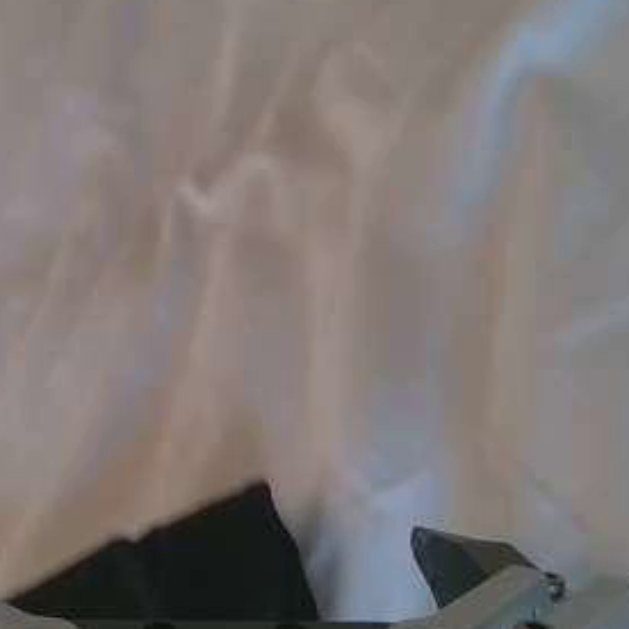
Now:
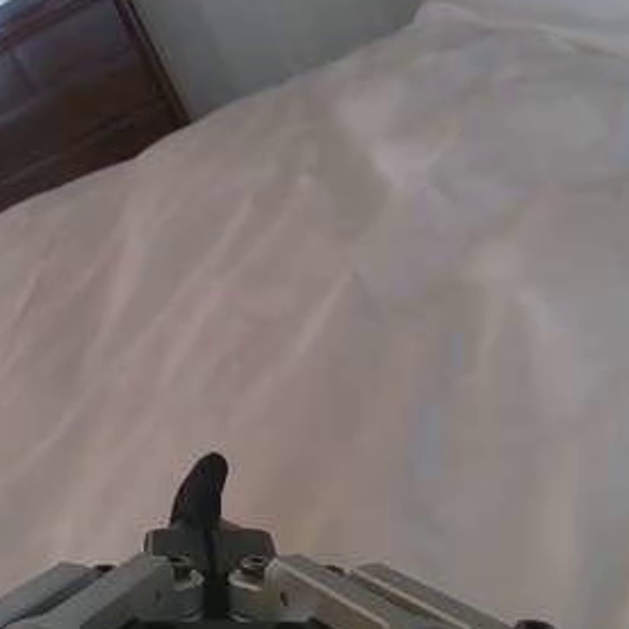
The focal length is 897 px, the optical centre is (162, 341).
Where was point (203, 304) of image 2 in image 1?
out of view
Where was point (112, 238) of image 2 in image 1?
out of view
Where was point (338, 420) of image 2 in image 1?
[59, 32]
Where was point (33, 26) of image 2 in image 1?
out of view
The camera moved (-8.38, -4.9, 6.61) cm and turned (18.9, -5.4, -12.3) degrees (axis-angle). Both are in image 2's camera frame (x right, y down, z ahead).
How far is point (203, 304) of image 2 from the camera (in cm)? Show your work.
Match in image 1: out of view, so can't triangulate
Estimated depth ≈ 71.4 cm
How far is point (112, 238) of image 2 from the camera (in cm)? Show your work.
Match in image 1: out of view, so can't triangulate
Estimated depth ≈ 101.0 cm
